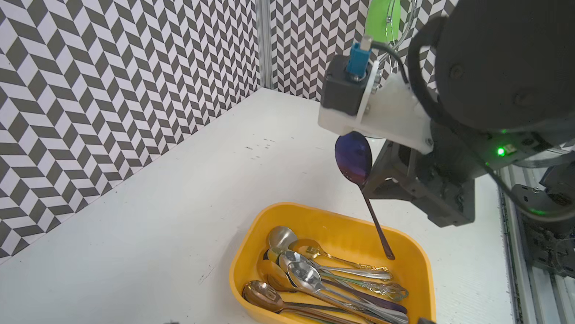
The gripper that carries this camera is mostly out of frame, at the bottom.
What's the horizontal offset of the spoon seen at (x=353, y=159) from the tool tip in this view? (Unit: millimeters) Leave out the unit. Use signs: + is right.

72

What is the forward (approach-axis) distance from the jaw tips to the storage box seen at (x=331, y=226)? (Unit: millimeters) Leave out the unit.

249

Relative to my gripper, is the storage box seen at (x=331, y=226) on the left or the right?

right

